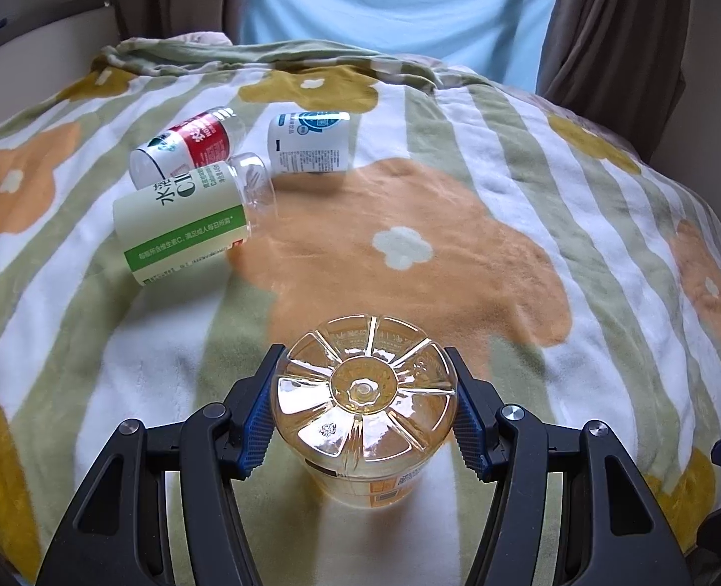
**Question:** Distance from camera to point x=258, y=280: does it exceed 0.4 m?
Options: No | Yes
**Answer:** No

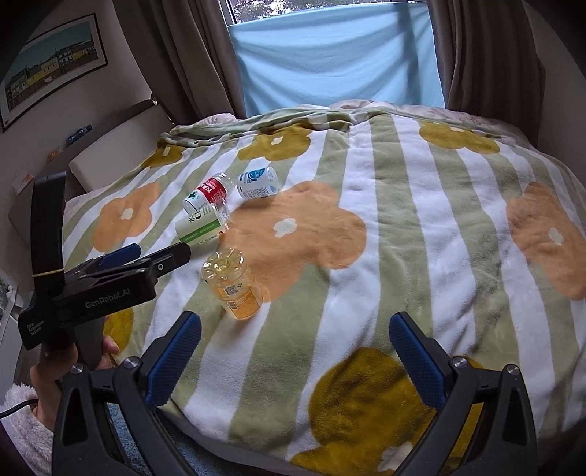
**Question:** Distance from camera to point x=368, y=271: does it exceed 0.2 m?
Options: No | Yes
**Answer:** Yes

